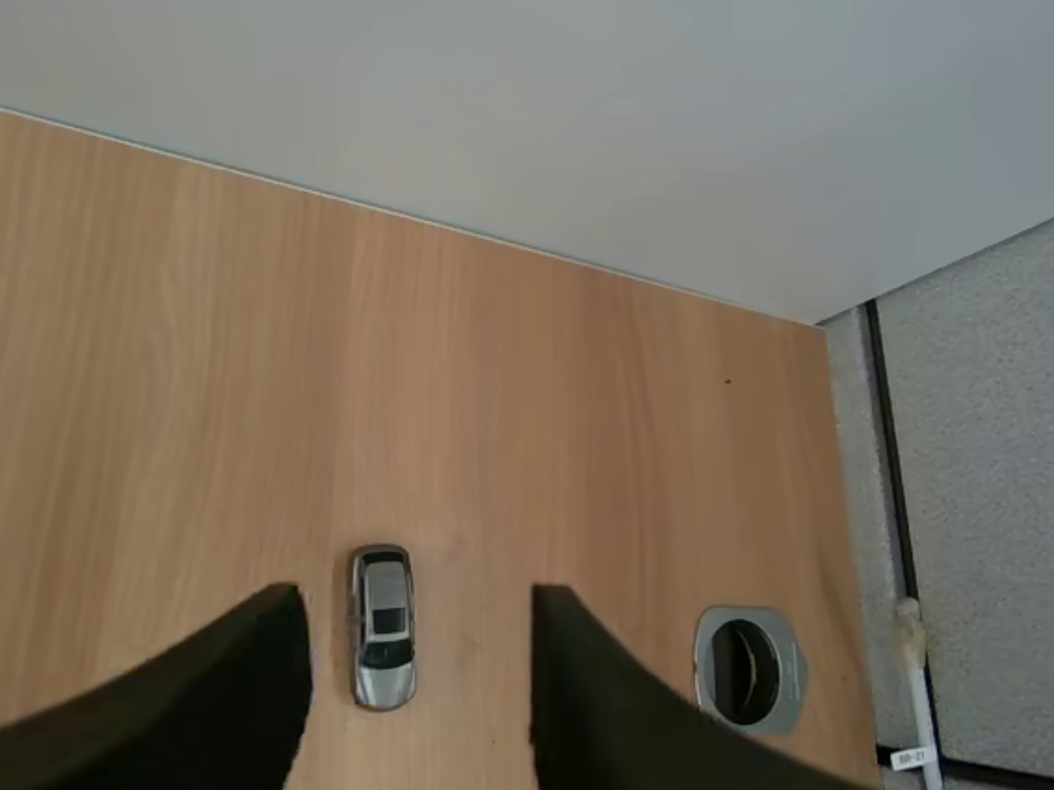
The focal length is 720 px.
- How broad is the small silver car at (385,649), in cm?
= 2.3
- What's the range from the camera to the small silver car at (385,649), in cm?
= 29.6
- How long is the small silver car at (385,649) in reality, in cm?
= 6.7
